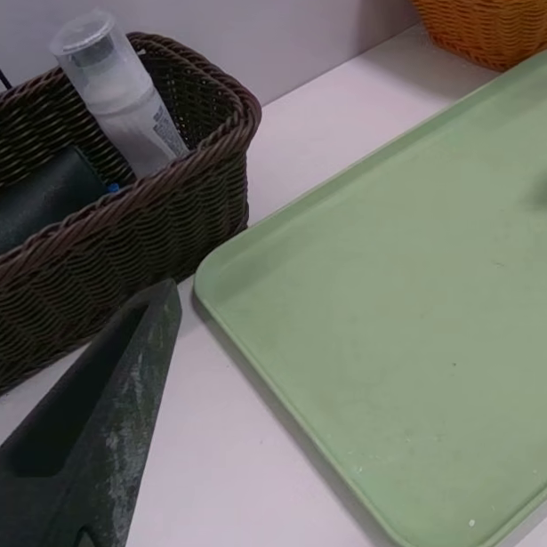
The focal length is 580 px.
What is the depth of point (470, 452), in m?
0.286
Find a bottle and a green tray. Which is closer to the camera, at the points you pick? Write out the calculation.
Bottle: pixel (96, 56), depth ≈ 30.2 cm
Green tray: pixel (405, 299), depth ≈ 35.9 cm
Depths: 30.2 < 35.9
Closer: bottle
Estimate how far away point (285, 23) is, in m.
0.520
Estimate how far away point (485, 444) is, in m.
0.287
